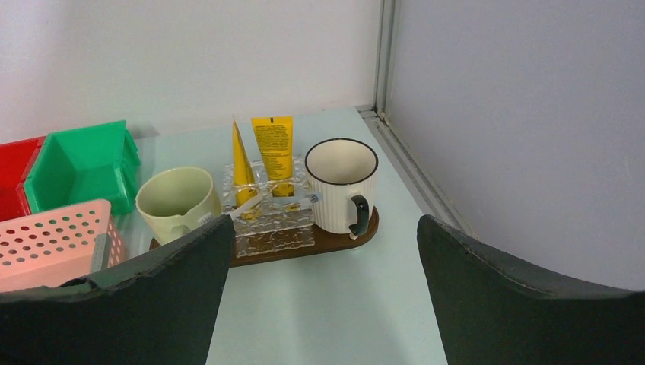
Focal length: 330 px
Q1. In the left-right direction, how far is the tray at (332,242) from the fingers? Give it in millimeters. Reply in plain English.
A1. In the left-right direction, the tray at (332,242) is displaced from the claw by 10 millimeters right.

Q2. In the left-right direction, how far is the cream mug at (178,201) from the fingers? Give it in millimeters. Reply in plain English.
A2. In the left-right direction, the cream mug at (178,201) is displaced from the claw by 188 millimeters left.

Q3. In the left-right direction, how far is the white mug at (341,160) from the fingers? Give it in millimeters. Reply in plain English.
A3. In the left-right direction, the white mug at (341,160) is displaced from the claw by 22 millimeters right.

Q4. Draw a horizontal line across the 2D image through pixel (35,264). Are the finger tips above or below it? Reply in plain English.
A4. The finger tips appear above pixel (35,264) in the 2D image.

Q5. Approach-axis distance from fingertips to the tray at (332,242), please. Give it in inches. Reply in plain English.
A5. The fingertips would come level with the tray at (332,242) after a forward move of 5.2 inches.

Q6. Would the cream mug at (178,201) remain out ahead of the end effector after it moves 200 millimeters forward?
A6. No

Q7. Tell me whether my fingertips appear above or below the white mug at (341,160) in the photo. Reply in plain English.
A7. In the photo, the fingertips are below the white mug at (341,160).

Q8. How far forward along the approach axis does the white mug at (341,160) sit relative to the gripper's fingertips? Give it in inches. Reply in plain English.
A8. Along the tool axis, the white mug at (341,160) sits beyond the tool tip by 8.6 inches.

